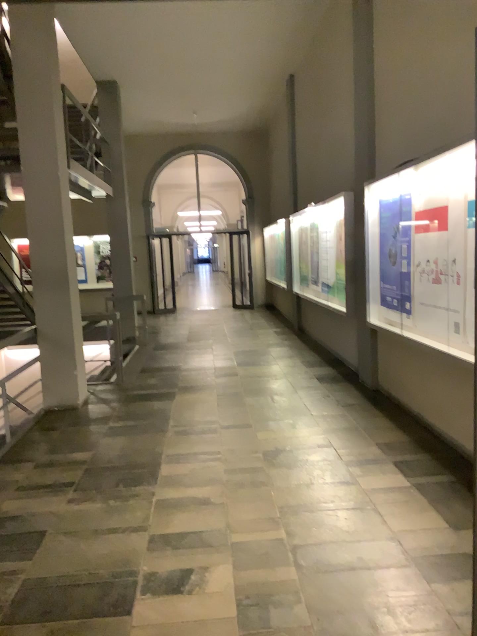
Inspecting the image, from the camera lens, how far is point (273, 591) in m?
2.43

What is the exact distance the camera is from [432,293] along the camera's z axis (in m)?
4.13

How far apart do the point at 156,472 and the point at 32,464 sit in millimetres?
1060

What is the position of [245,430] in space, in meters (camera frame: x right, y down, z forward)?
(0.07, 1.04, 4.62)

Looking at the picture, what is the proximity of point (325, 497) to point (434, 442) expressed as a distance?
1.31 metres

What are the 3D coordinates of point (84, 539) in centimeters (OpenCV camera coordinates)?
(-86, 128, 295)

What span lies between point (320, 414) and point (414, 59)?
10.4 ft

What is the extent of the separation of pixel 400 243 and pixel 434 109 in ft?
3.91

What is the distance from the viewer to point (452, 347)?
369cm

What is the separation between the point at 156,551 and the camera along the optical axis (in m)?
2.80

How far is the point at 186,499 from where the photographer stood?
11.1 ft

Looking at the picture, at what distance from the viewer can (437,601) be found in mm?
2301

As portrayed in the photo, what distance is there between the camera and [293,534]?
2.90m

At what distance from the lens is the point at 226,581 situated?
2.51 metres

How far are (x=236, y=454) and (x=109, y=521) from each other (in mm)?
1217

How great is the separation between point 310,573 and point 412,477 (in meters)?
1.32

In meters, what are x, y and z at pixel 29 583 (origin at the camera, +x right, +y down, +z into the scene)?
(-1.00, 1.32, 2.54)

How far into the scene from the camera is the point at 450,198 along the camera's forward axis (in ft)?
12.6
